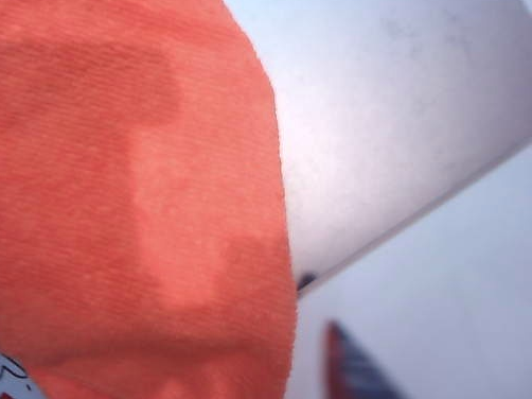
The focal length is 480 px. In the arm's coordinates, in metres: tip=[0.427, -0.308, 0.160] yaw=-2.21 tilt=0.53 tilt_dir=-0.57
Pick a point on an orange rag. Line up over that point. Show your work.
Orange rag: pixel (69, 183)
Going straight down, the gripper lands at: (179, 269)
Offset right in the picture ≈ -0.037 m
Offset up in the picture ≈ 0.026 m
Picture right, in the arm's axes = (cos(yaw), sin(yaw)) = (cos(-2.21), sin(-2.21)) = (-0.597, -0.803)
Picture up, in the arm's axes = (-sin(yaw), cos(yaw)) = (0.803, -0.597)
Move = offset right × picture right + offset up × picture up = -0.037 × (-0.597, -0.803) + 0.026 × (0.803, -0.597) = (0.043, 0.014) m
New position = tip + move = (0.427, -0.308) + (0.043, 0.014) = (0.470, -0.294) m
Length of the move = √(0.043² + 0.014²) = 0.045 m
Already lined up (within 0.02 m)? 0.045 ≥ 0.02, so no
